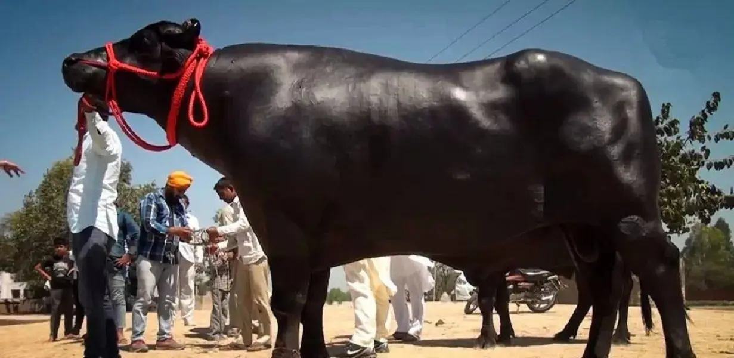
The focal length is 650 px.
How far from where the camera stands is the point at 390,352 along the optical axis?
728 cm

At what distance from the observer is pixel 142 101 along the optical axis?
3109mm

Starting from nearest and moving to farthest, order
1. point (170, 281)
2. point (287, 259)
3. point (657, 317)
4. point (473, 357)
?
1. point (287, 259)
2. point (473, 357)
3. point (170, 281)
4. point (657, 317)

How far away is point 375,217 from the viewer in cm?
296

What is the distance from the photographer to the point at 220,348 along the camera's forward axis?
821 cm

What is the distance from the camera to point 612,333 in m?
3.43

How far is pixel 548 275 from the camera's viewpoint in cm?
1711

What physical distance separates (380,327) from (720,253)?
3196 cm

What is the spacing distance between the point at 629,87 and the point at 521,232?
2.85ft

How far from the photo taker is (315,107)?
2971 mm

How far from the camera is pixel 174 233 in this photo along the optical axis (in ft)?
23.7

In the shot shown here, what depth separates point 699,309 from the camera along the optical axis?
19375 mm

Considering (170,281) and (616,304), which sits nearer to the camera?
(616,304)

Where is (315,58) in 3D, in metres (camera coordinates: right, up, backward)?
(-0.25, 0.59, -3.19)

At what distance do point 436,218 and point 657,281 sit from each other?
3.44 ft

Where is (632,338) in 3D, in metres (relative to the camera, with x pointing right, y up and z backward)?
(3.58, -2.14, -8.80)

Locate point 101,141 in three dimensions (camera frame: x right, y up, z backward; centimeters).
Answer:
(-185, 26, -456)

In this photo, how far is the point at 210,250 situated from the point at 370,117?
625 centimetres

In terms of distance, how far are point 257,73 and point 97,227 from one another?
6.81 feet

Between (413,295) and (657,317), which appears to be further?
(657,317)

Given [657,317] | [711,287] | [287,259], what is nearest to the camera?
[287,259]

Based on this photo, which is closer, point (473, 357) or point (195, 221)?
point (473, 357)

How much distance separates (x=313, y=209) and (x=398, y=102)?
632 mm
